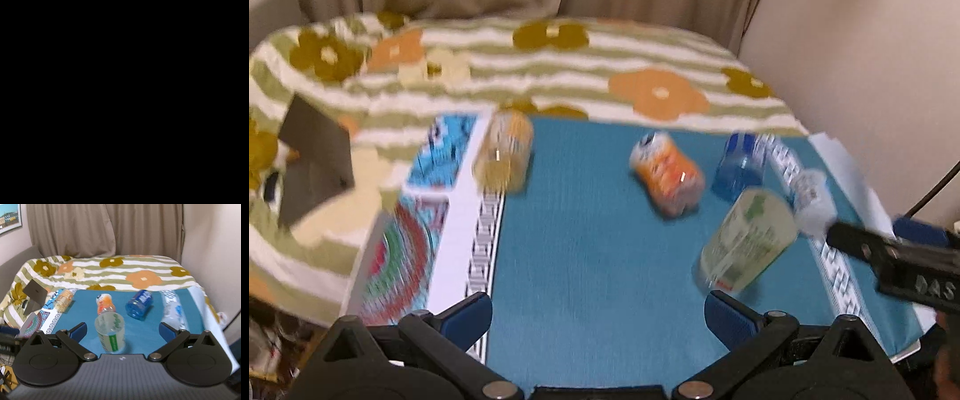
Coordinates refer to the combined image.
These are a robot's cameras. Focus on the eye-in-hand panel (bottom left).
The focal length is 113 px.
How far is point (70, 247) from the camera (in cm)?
141.5
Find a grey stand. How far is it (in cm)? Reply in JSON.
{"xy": [35, 296], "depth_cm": 67.5}
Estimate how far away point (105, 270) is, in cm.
105.5
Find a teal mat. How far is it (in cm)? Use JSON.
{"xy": [140, 333], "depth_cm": 31.6}
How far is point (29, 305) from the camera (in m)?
0.71
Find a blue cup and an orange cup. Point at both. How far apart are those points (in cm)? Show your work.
Blue cup: pixel (139, 304), depth ≈ 33.2 cm
Orange cup: pixel (105, 303), depth ≈ 34.3 cm
Offset in the image plane ≈ 10.5 cm
Depth offset = 34.3 − 33.2 = 1.1 cm
Straight-line distance = √(offset in the image plane² + depth offset²) = √(10.5² + 1.1²) = 10.6 cm
